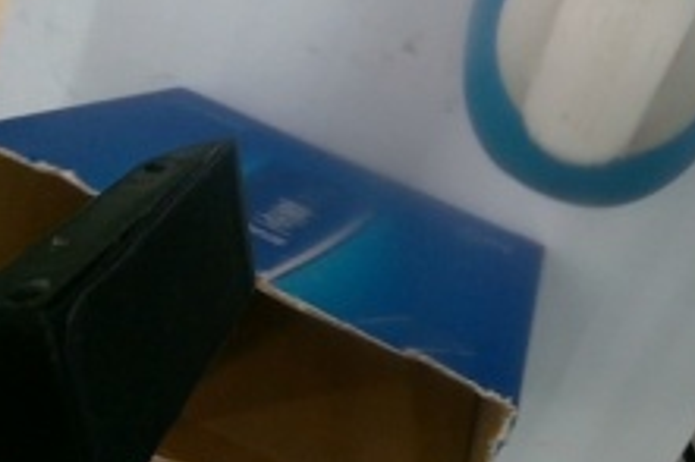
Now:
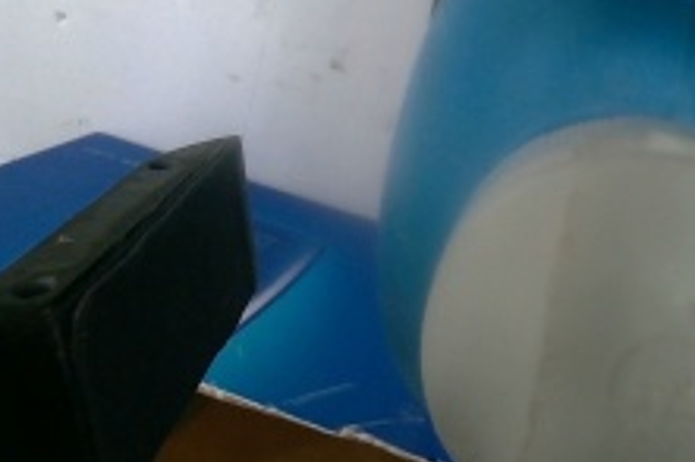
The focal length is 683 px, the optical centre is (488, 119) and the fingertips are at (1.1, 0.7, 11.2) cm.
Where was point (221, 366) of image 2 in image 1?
[301, 285]
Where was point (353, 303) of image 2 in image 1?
[409, 255]
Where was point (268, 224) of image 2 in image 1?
[331, 181]
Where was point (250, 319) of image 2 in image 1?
[322, 253]
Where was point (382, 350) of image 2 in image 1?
[430, 295]
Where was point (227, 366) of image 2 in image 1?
[307, 285]
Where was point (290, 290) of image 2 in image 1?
[354, 236]
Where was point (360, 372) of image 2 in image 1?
[415, 309]
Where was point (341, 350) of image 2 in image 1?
[401, 290]
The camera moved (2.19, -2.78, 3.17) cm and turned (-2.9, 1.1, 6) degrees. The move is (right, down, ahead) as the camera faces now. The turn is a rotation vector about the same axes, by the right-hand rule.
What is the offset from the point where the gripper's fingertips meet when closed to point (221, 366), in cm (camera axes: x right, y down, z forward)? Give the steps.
In image 1: (301, 285)
Lens distortion: small
With the camera's turn undone = (301, 285) rotated by (2.9, -1.1, -6) degrees = (306, 269)
Parallax in y = 269 - 366 = -97 px
Pixels from centre = 269 - 119 = 150 px
Depth = (focal length · move down - pixels from centre · move ahead) / parallax = (683 · (-2.78) - 150 · 3.17) / (-97) = (-1898.74 - 475.5) / (-97) = -2374.24 / (-97) = 24.5 cm
Right of the camera = (x - centre x) · depth / focal length = (221 - 488) · 24.5 / 683 = -9.6 cm
Down from the camera = (y - centre y) · depth / focal length = (366 - 119) · 24.5 / 683 = 8.9 cm
From the fingertips = (right, down, depth) - fingertips = (-9.6, 8.9, 24.5) - (1.1, 0.7, 11.2) = (-10.7, 8.2, 13.3) cm
Would closing now pinch that exact spot? no
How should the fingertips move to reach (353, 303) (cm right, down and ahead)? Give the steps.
In image 1: (409, 255)
Lens distortion: small
With the camera's turn undone = (409, 255) rotated by (2.9, -1.1, -6) degrees = (409, 228)
Parallax in y = 228 - 303 = -75 px
Pixels from centre = 228 - 119 = 109 px
Depth = (focal length · move down - pixels from centre · move ahead) / parallax = (683 · (-2.78) - 109 · 3.17) / (-75) = (-1898.74 - 345.53) / (-75) = -2244.27 / (-75) = 29.9 cm
Right of the camera = (x - centre x) · depth / focal length = (353 - 488) · 29.9 / 683 = -5.9 cm
Down from the camera = (y - centre y) · depth / focal length = (303 - 119) · 29.9 / 683 = 8.1 cm
From the fingertips = (right, down, depth) - fingertips = (-5.9, 8.1, 29.9) - (1.1, 0.7, 11.2) = (-7.0, 7.4, 18.7) cm
Would closing now pinch that exact spot? no
